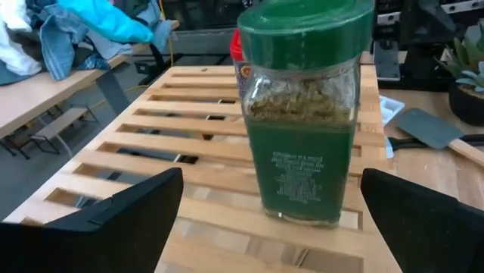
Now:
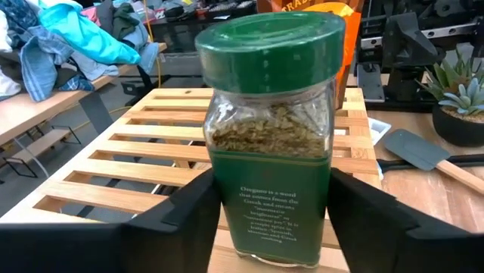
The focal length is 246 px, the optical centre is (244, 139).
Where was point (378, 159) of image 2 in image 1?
[389, 137]
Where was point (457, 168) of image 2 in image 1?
[469, 147]
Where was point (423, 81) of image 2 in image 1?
[442, 59]
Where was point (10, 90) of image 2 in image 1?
[31, 69]
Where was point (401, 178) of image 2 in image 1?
[412, 156]
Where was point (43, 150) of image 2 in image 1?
[64, 128]
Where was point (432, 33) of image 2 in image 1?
[453, 8]
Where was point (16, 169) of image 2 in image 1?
[39, 146]
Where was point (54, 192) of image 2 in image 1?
[89, 160]
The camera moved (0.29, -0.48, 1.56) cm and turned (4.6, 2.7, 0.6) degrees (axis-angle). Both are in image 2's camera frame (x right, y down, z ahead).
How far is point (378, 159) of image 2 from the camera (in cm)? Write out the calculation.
Same point in image 1: (389, 137)
Lens distortion: small
Without the rotation = (389, 137) rotated by (-4.6, -2.7, -0.6) degrees = (374, 155)
Shift in x = 374 - 378 = -4 px, too small to triangulate
Depth ≈ 40.7 cm
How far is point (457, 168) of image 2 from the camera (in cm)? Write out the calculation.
Same point in image 1: (469, 147)
Lens distortion: small
Without the rotation = (469, 147) rotated by (-4.6, -2.7, -0.6) degrees = (450, 164)
Shift in x = 450 - 457 = -7 px, too small to triangulate
Depth ≈ 36.0 cm
